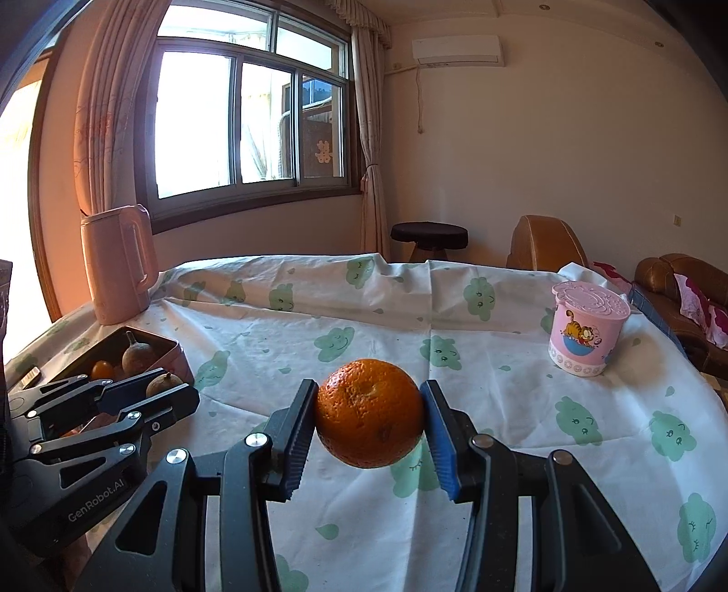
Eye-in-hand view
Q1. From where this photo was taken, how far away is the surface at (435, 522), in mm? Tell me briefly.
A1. Along the camera's viewing axis, the surface at (435, 522) is 134mm out.

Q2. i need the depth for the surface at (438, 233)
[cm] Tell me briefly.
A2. The surface at (438, 233) lies at roughly 191.6cm from the camera.

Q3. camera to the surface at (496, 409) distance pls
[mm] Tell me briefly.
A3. From where the picture was taken, the surface at (496, 409) is about 219mm away.

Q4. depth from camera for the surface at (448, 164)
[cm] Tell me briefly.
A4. The z-distance from the camera to the surface at (448, 164) is 210.2cm.

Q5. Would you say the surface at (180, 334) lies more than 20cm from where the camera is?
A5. Yes

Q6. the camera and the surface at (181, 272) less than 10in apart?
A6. No

